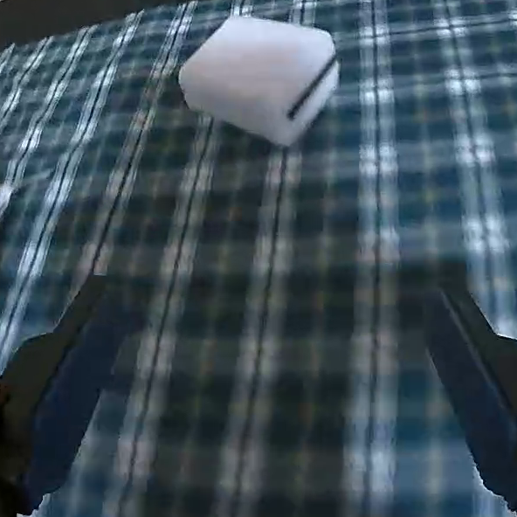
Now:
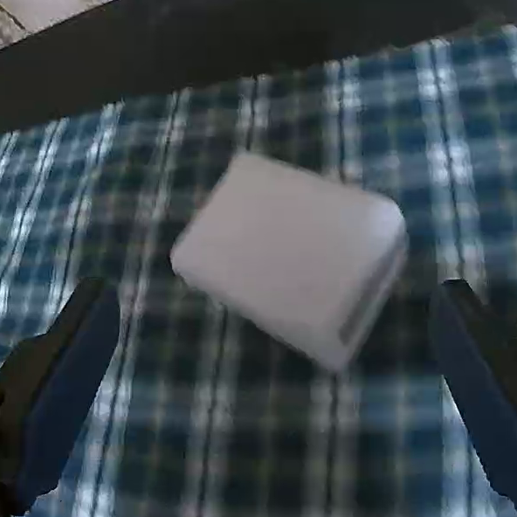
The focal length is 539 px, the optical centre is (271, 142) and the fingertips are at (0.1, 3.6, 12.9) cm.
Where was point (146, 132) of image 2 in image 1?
[161, 26]
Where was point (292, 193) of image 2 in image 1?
[264, 30]
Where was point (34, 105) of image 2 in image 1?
[67, 19]
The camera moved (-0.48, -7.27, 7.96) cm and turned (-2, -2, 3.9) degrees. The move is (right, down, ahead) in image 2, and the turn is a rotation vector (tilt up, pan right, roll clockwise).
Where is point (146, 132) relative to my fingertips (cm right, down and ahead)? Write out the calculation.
Match in image 1: (161, 26)
Lens distortion: small
Without the rotation = (161, 26) rotated by (2, 2, -3.9) degrees = (171, 14)
Disparity in y = 14 − 132 = -118 px
Pixels from centre = 14 − 142 = -128 px
Depth = (focal length × move down − pixels from centre × move ahead) ÷ disparity = (539 × (-7.27) − (-128) × 7.96) ÷ (-118) = (-3918.53 − (-1018.88)) ÷ (-118) = -2899.65 ÷ (-118) = 24.6 cm
Right of the camera = (x − centre x) × depth ÷ focal length = (146 − 271) × 24.6 ÷ 539 = -5.7 cm
Down from the camera = (y − centre y) × depth ÷ focal length = (132 − 142) × 24.6 ÷ 539 = -0.5 cm
Offset = (right, down, depth) − fingertips = (-5.7, -0.5, 24.6) − (0.1, 3.6, 12.9) = (-5.8, -4.1, 11.7) cm
Would closing now pinch that exact spot? no
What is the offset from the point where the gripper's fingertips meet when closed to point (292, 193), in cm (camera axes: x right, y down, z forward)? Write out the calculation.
Match in image 1: (264, 30)
Lens distortion: small
Without the rotation = (264, 30) rotated by (2, 2, -3.9) degrees = (275, 10)
Disparity in y = 10 − 193 = -183 px
Pixels from centre = 10 − 142 = -132 px
Depth = (focal length × move down − pixels from centre × move ahead) ÷ disparity = (539 × (-7.27) − (-132) × 7.96) ÷ (-183) = (-3918.53 − (-1050.72)) ÷ (-183) = -2867.81 ÷ (-183) = 15.7 cm
Right of the camera = (x − centre x) × depth ÷ focal length = (292 − 271) × 15.7 ÷ 539 = 0.6 cm
Down from the camera = (y − centre y) × depth ÷ focal length = (193 − 142) × 15.7 ÷ 539 = 1.5 cm
Offset = (right, down, depth) − fingertips = (0.6, 1.5, 15.7) − (0.1, 3.6, 12.9) = (0.5, -2.1, 2.8) cm
Would closing now pinch that exact spot? no
